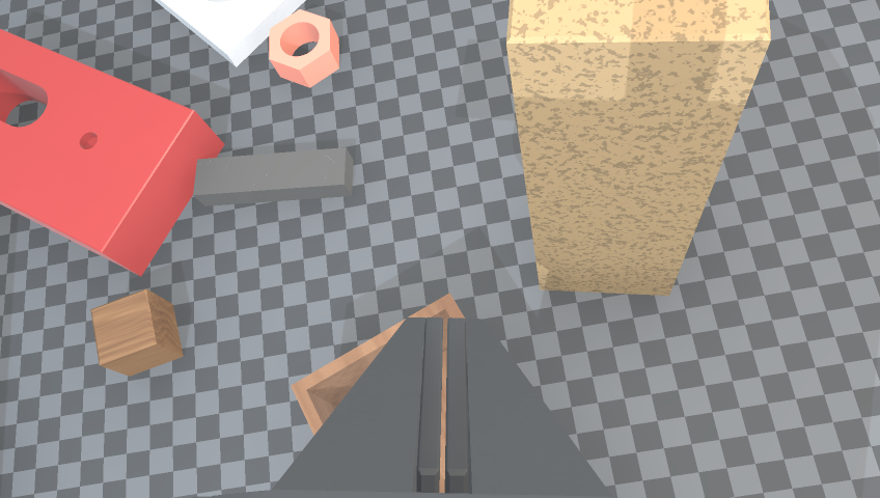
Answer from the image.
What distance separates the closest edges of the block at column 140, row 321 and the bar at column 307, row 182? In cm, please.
4.1 centimeters

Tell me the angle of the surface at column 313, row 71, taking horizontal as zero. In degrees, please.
90°

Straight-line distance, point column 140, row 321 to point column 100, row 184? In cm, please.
5.6 centimeters

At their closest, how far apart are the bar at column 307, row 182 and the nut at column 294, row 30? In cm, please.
3.5 centimeters

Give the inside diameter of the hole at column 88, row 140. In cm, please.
0.7 centimeters

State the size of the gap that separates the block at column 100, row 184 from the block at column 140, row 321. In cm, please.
1.6 centimeters

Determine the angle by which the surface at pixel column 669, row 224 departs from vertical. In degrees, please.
0°

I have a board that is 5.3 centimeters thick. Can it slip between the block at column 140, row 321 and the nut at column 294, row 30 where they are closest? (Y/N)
Y

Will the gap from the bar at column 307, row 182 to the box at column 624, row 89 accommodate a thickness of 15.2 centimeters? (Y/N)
N

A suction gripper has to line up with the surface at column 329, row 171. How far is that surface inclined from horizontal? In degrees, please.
0°

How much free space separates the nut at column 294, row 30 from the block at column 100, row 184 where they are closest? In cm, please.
3.7 centimeters

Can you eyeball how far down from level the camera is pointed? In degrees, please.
68°

